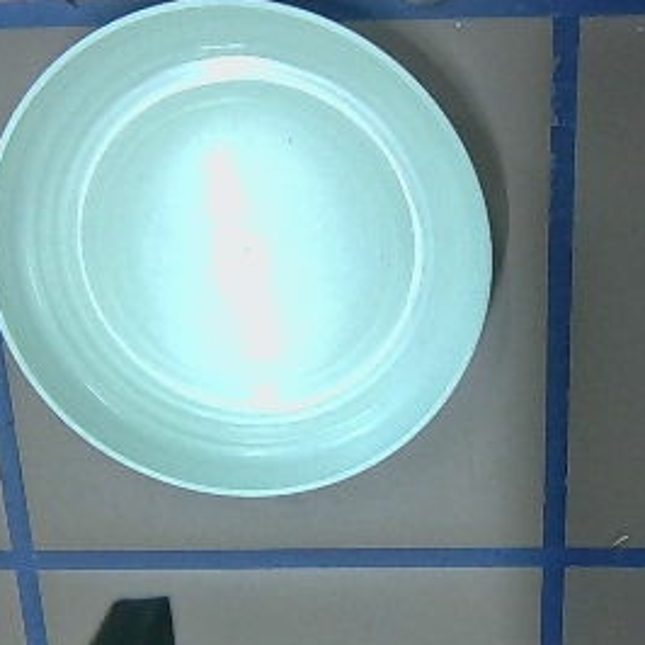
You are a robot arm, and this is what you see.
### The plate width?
around 195 millimeters

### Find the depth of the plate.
around 451 millimeters

